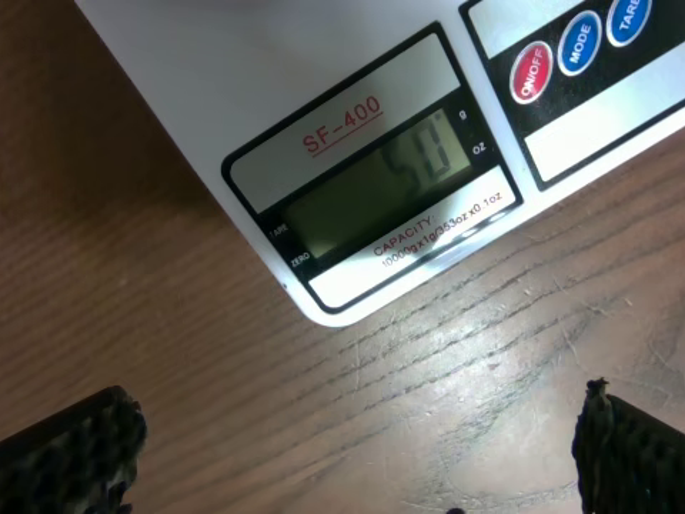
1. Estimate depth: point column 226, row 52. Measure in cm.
12 centimetres.
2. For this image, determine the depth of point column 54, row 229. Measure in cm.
15 centimetres.
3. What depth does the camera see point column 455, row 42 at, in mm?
118 millimetres.
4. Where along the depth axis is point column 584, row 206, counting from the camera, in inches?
6 inches.
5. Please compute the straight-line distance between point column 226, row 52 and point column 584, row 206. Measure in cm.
12 centimetres.
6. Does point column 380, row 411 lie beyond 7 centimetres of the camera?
Yep.
